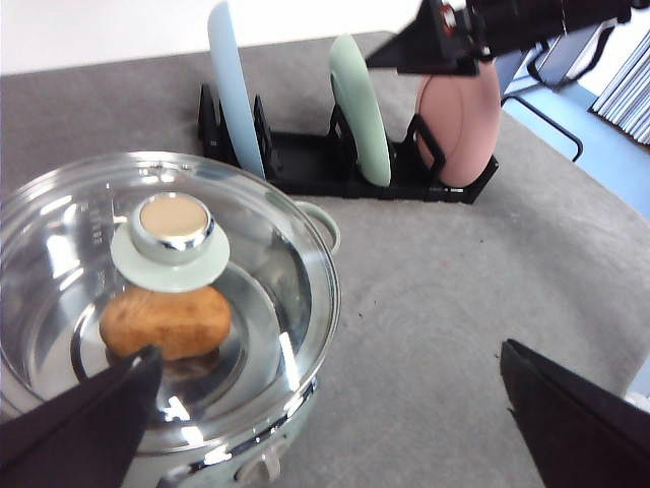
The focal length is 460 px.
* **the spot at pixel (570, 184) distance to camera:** 33.7 inches
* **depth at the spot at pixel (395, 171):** 27.7 inches
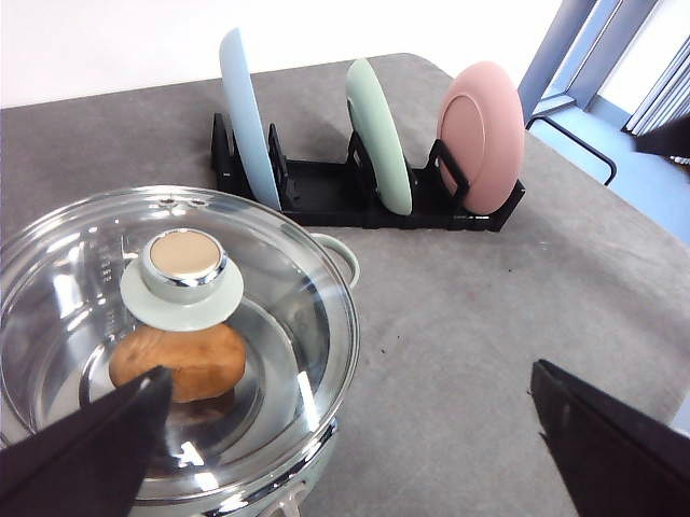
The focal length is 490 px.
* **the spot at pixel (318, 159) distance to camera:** 28.8 inches
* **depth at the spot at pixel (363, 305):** 22.1 inches
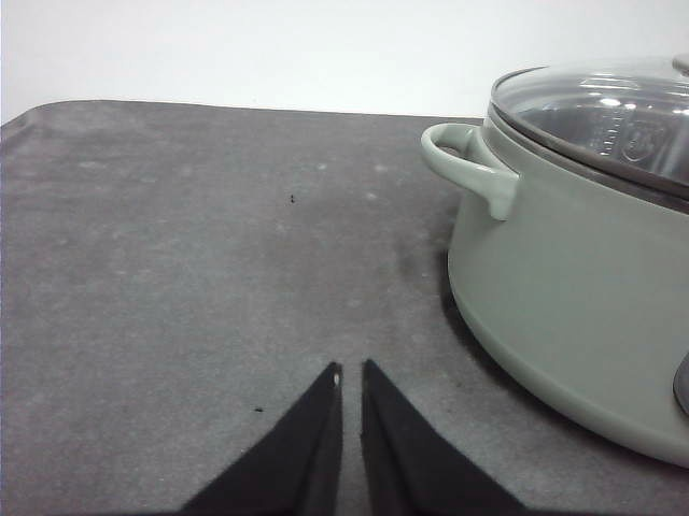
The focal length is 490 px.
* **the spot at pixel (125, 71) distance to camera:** 26.3 inches
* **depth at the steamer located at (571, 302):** 8.5 inches
